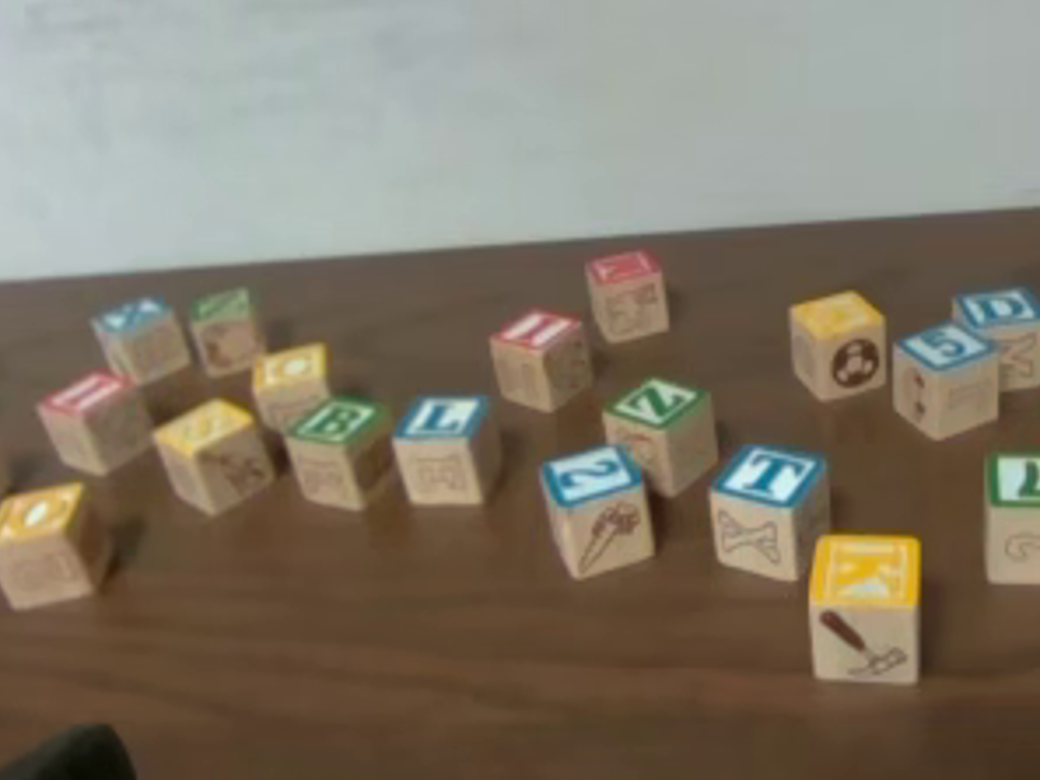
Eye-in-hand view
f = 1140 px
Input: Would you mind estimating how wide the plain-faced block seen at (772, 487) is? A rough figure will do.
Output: 4 cm
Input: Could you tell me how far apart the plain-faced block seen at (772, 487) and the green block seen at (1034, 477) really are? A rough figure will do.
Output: 8 cm
